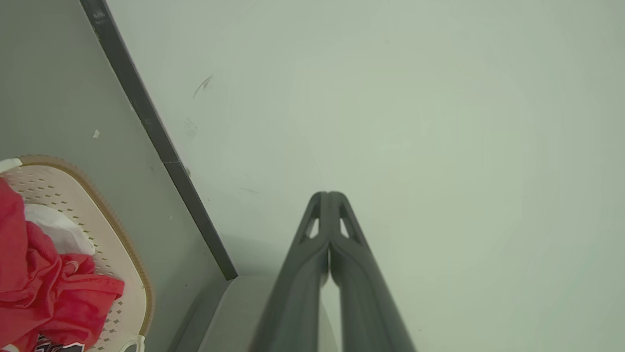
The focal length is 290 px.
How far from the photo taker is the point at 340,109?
0.528 meters

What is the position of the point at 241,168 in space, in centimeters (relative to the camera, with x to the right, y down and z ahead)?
(-15.5, -1.7, 64.3)

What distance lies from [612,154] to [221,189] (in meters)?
0.808

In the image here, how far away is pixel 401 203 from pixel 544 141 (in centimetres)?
29.7

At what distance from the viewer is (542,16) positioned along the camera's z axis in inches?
15.26

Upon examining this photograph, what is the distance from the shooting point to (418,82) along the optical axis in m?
0.477

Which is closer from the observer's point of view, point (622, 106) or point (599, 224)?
point (622, 106)

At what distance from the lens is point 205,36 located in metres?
0.491

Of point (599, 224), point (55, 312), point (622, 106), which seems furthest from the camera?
point (599, 224)

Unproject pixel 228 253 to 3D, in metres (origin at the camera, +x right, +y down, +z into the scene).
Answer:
(-0.229, 0.212, 0.821)

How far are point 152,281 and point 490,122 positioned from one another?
2.406 ft

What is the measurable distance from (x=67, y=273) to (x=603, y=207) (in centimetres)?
92.6

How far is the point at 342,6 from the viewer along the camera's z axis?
42.9 cm

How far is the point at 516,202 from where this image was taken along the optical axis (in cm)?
57.9

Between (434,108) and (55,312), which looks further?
(434,108)

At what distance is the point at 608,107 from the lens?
17.34 inches

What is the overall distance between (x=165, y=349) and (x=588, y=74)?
95.9 centimetres

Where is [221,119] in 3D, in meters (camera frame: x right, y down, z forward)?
(-0.182, -0.112, 0.582)

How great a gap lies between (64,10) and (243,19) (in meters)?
0.290

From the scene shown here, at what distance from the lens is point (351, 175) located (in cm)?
60.9

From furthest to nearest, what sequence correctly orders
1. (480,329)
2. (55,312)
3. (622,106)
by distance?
(480,329)
(622,106)
(55,312)

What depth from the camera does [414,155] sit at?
55.8cm

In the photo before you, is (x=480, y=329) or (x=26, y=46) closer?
(x=26, y=46)
